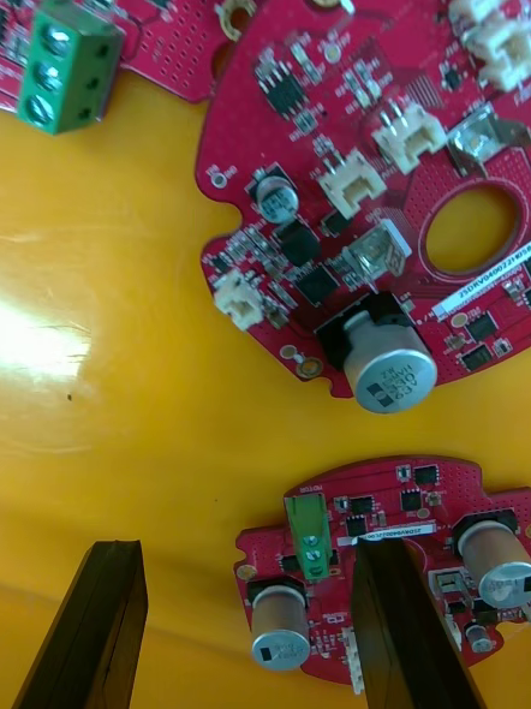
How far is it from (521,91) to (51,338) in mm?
101

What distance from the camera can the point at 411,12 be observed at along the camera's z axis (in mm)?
64

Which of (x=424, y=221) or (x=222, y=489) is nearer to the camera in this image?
(x=424, y=221)

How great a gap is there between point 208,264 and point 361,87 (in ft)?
0.12

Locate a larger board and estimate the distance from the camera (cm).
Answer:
[362,174], 7.2 cm

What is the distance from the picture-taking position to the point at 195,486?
13.0cm

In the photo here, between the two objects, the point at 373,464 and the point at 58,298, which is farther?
the point at 373,464

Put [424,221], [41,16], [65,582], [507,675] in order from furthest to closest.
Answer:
1. [507,675]
2. [65,582]
3. [424,221]
4. [41,16]

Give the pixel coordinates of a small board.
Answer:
(391, 495)

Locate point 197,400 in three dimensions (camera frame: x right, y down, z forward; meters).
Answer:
(-0.017, 0.011, 0.115)

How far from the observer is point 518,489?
133 millimetres

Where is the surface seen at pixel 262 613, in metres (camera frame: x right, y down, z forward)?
(-0.001, 0.073, 0.136)

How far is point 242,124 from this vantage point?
71 millimetres

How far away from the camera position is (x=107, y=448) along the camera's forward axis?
12.2cm

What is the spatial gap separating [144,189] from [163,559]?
0.11 meters

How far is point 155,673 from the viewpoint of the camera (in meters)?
0.17

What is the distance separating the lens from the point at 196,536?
0.14 metres

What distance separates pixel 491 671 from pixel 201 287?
0.18 meters

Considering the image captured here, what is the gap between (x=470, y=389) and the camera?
116mm
